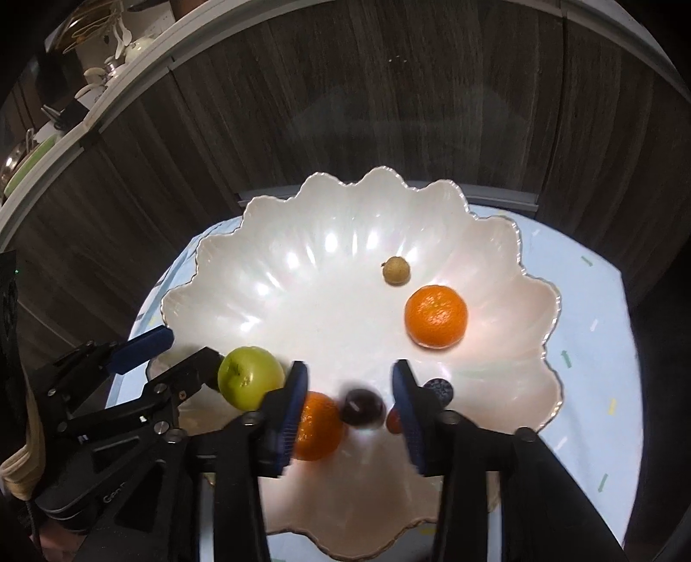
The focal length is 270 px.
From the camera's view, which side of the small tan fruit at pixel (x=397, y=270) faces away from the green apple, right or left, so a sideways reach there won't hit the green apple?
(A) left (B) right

(B) right

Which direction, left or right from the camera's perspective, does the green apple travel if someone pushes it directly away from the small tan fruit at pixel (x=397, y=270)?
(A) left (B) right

(A) left

